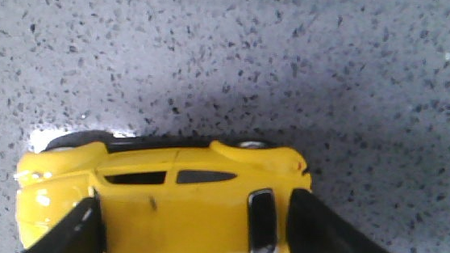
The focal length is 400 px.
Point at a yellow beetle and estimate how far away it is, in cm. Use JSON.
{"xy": [195, 211], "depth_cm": 11.0}
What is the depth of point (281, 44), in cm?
14.2
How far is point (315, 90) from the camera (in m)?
0.143
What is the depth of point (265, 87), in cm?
14.4
